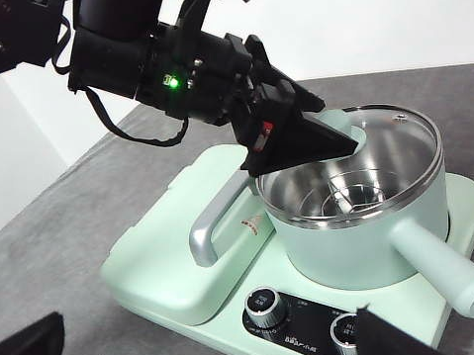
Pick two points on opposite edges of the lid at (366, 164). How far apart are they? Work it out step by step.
Real size ≈ 15.0 cm
Endpoints: (291, 224), (426, 117)
Apparent size = √((426 - 291)² + (224 - 117)²) = 172 px
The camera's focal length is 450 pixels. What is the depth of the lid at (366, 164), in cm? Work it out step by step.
Depth = focal length · real size / apparent size = 450 · 15.0 / 172 = 39.2 cm
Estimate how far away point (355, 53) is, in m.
0.777
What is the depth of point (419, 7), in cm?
66.6
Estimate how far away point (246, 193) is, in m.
0.484
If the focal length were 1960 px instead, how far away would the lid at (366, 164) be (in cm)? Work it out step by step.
Depth = focal length · real size / apparent size = 1960 · 15.0 / 172 = 170.9 cm
